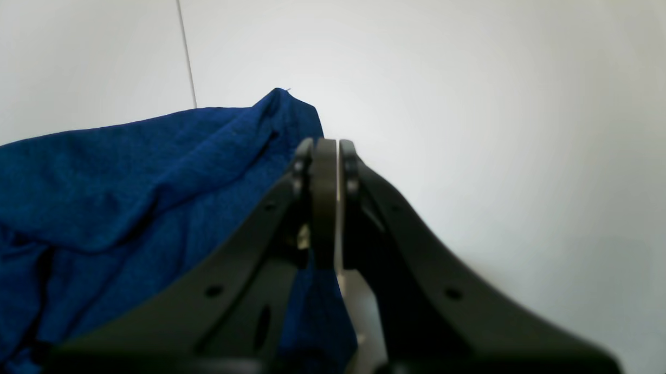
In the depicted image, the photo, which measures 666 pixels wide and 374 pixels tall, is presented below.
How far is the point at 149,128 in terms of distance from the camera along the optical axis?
0.18m

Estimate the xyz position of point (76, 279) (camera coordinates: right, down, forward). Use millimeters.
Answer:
(-150, 54, 171)

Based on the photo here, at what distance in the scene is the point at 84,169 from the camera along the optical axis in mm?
175

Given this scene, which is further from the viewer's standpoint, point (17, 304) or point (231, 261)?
point (17, 304)

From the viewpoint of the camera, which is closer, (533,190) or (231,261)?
(231,261)

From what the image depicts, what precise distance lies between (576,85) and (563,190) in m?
0.07

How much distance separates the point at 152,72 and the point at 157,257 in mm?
120

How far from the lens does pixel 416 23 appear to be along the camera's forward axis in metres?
0.20

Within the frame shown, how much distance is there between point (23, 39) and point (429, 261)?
291mm

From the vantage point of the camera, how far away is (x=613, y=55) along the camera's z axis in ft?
0.63

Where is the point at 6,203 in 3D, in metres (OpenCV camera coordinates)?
(-0.191, 0.010, 0.170)

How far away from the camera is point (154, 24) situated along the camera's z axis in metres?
0.20

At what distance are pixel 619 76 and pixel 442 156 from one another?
0.13m

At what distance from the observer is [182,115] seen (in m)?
0.19

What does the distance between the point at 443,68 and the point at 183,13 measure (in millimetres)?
175

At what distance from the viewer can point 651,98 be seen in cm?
19.1

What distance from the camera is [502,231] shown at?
18.8 cm

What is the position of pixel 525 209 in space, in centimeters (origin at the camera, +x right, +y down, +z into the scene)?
(12.3, 1.4, 18.9)

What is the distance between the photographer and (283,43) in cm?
19.5

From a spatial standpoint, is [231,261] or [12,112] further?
[12,112]
